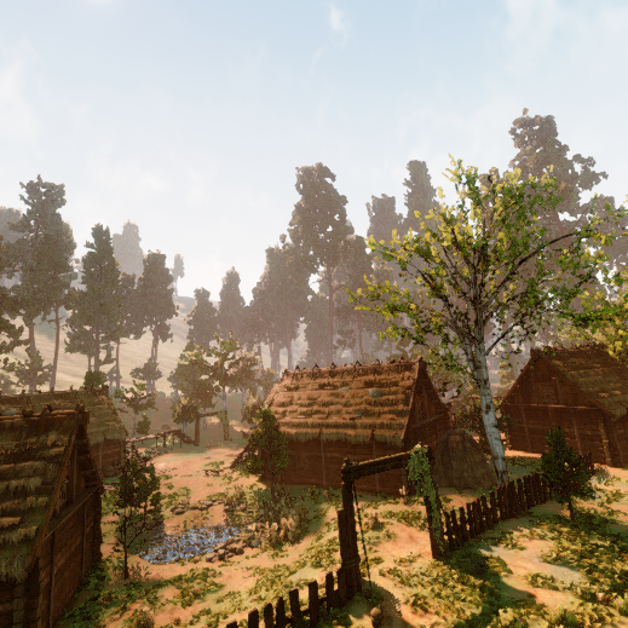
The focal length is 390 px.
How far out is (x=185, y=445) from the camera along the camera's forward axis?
46598mm

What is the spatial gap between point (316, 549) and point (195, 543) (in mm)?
9404

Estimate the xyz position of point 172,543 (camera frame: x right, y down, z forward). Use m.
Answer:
(-8.53, 13.72, 24.09)

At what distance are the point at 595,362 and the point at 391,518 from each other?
2422cm

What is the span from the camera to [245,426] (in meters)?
63.0

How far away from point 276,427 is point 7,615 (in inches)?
713

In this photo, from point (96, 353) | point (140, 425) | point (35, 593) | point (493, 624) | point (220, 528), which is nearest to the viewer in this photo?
point (493, 624)

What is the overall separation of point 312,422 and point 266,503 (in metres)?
6.01

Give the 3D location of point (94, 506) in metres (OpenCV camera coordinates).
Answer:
(-11.49, 10.02, 20.79)

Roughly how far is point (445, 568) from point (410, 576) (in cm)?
125

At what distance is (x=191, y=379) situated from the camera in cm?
6854

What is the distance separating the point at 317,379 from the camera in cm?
3200

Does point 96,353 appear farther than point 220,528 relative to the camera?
Yes

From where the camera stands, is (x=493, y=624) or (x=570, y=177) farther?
(x=570, y=177)

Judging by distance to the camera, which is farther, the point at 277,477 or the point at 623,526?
the point at 277,477

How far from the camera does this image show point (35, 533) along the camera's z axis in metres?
13.9

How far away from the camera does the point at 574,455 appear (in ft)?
57.1

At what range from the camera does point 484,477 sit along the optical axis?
2269cm

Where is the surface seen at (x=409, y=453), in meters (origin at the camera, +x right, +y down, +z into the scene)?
(3.37, 4.90, 14.20)

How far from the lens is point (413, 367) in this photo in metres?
27.9

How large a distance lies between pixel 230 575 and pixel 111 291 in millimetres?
70296

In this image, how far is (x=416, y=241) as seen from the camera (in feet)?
71.5

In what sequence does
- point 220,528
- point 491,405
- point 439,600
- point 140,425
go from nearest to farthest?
point 439,600, point 491,405, point 220,528, point 140,425
